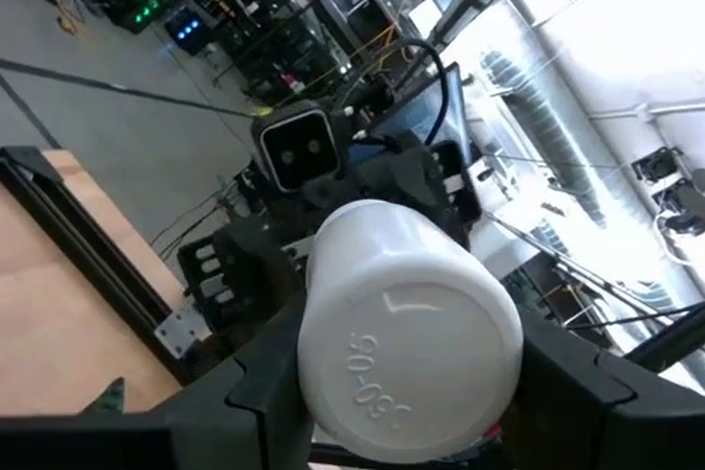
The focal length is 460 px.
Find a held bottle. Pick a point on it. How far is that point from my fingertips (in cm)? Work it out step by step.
Where the fingertips would meet: pixel (394, 310), depth ≈ 11.0 cm
Held bottle: pixel (408, 341), depth ≈ 7.7 cm
Ahead = object depth - fingertip depth = 7.7 - 11.0 = -3.3 cm
Right of the fingertips ≈ -0.1 cm
Down from the fingertips ≈ 0.0 cm
Total distance = sqrt(ahead^2 + right^2 + down^2) = sqrt((-3.3)^2 + (-0.1)^2 + 0.0^2) = 3.3 cm
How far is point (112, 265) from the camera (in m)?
0.627
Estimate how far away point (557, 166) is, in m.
4.366
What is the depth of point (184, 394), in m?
0.063
